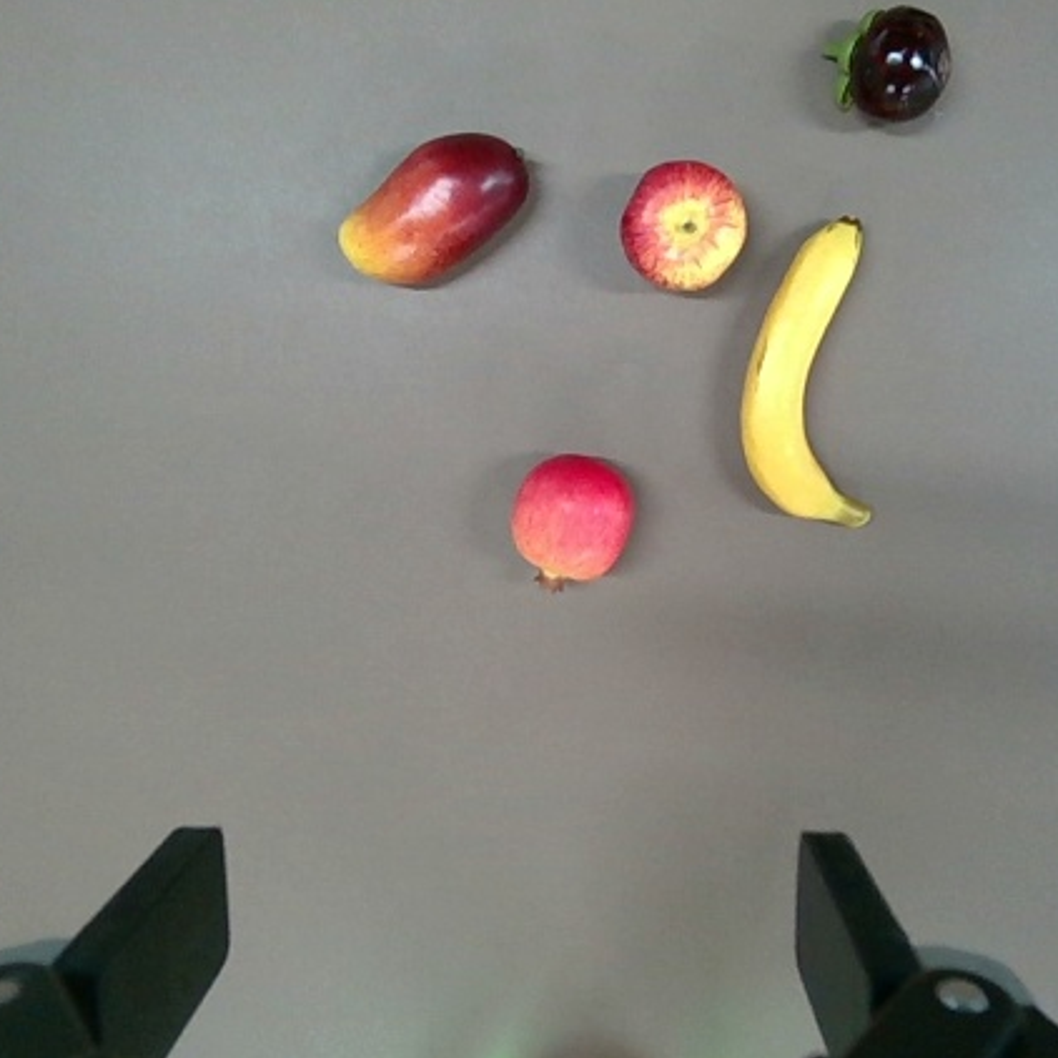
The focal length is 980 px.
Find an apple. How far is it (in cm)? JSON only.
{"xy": [685, 226], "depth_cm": 55.2}
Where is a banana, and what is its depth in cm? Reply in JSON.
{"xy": [796, 367], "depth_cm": 58.7}
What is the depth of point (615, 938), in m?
0.713
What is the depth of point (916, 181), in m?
0.601
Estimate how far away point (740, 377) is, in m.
0.630
